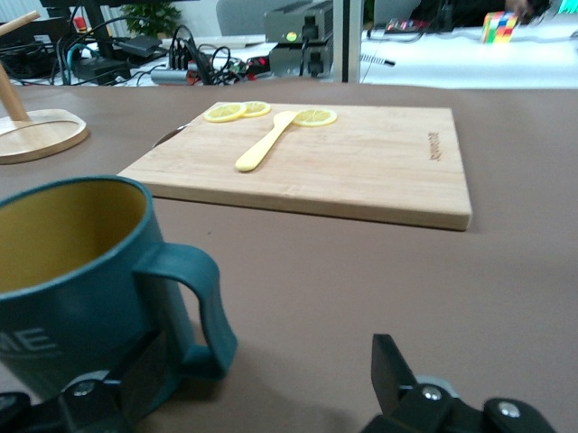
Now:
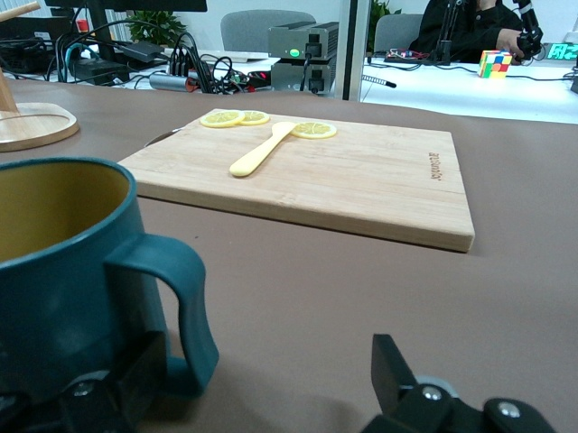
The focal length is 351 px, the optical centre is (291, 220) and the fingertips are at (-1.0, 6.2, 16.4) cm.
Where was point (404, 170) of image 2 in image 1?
[403, 152]
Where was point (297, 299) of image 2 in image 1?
[306, 286]
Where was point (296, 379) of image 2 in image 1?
[308, 358]
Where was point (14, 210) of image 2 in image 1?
[47, 229]
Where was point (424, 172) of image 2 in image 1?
[424, 153]
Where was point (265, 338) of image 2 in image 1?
[279, 323]
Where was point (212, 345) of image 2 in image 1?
[230, 333]
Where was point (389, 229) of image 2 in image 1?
[390, 213]
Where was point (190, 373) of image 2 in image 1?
[212, 359]
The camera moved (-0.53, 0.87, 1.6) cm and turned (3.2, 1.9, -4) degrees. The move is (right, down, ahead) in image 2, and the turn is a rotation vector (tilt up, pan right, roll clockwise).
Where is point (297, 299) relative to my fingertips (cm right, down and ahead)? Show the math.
Same point in image 1: (306, 286)
Lens distortion: small
With the camera's turn undone = (306, 286) rotated by (-3.2, -1.9, 4) degrees = (289, 307)
Shift in x = 289 - 297 = -8 px, too small to triangulate
Depth by eye ≈ 21.8 cm
Right of the camera = (x - centre x) · depth / focal length = (297 - 291) · 21.8 / 351 = 0.4 cm
Down from the camera = (y - centre y) · depth / focal length = (299 - 220) · 21.8 / 351 = 4.9 cm
From the fingertips = (right, down, depth) - fingertips = (0.4, 4.9, 21.8) - (-1.0, 6.2, 16.4) = (1.4, -1.3, 5.4) cm
Between the fingers? no
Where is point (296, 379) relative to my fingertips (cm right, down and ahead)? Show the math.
Same point in image 1: (308, 358)
Lens distortion: small
With the camera's turn undone = (308, 358) rotated by (-3.2, -1.9, 4) degrees = (286, 382)
Shift in x = 286 - 296 = -10 px
Pixels from centre = 286 - 291 = -5 px
Depth = (focal length · move right - pixels from centre · move ahead) / shift = (351 · (-0.53) - (-5) · 1.6) / (-10) = (-186.03 - (-8)) / (-10) = -178.03 / (-10) = 17.8 cm
Right of the camera = (x - centre x) · depth / focal length = (296 - 291) · 17.8 / 351 = 0.3 cm
Down from the camera = (y - centre y) · depth / focal length = (379 - 220) · 17.8 / 351 = 8.1 cm
From the fingertips = (right, down, depth) - fingertips = (0.3, 8.1, 17.8) - (-1.0, 6.2, 16.4) = (1.3, 1.9, 1.4) cm
Between the fingers? no
